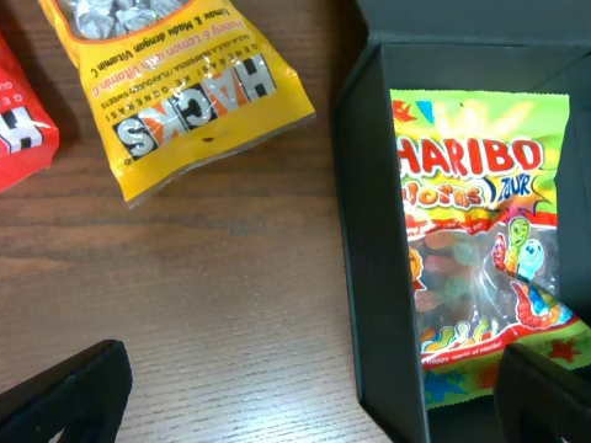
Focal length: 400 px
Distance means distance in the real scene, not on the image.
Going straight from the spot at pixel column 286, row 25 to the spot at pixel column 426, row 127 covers 0.11 meters.
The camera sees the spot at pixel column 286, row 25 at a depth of 0.25 meters.
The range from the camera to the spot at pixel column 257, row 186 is 0.24 meters.
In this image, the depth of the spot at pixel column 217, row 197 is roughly 0.23 meters.
